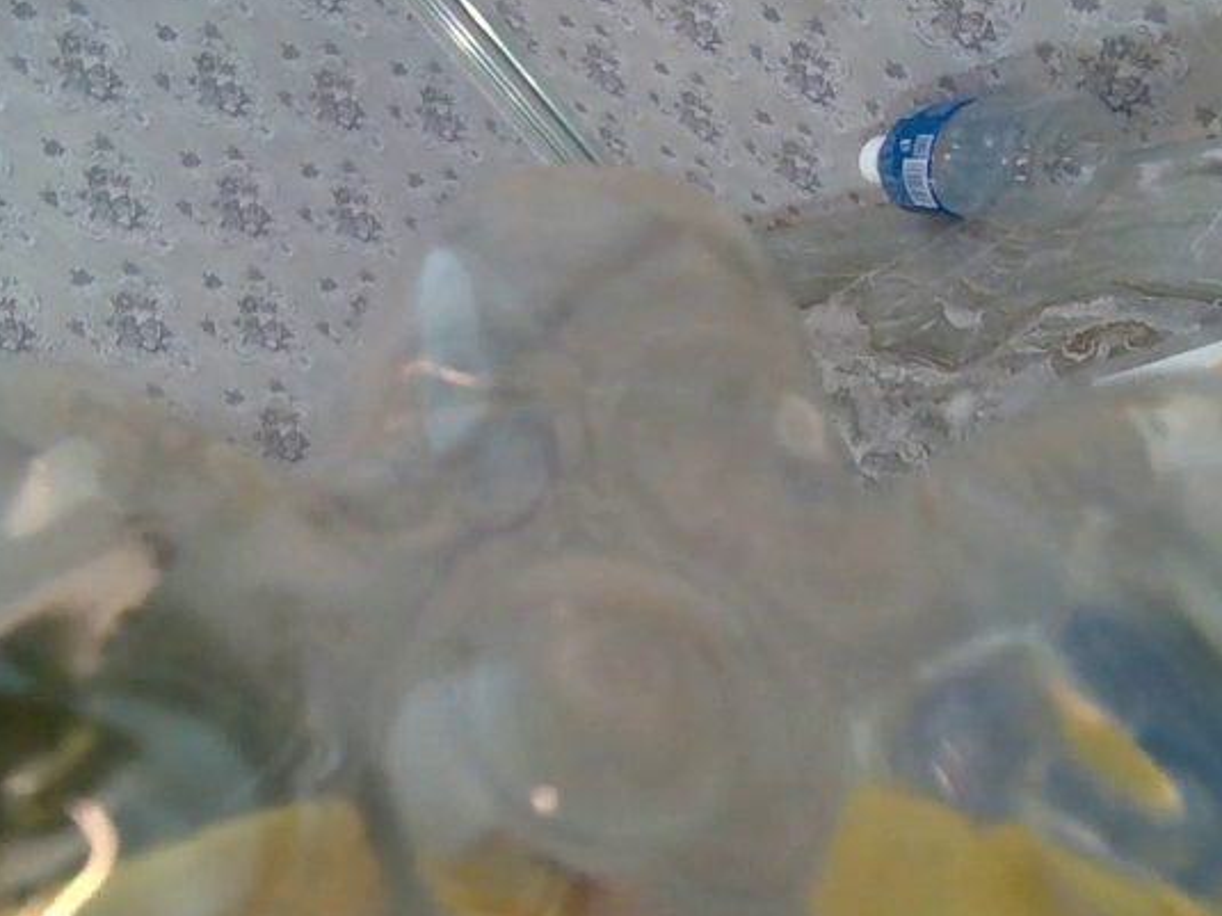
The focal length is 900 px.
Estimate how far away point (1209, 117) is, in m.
0.448
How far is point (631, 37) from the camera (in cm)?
65.4
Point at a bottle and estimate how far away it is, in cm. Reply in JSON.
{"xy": [1001, 158], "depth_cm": 50.7}
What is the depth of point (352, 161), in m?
0.704
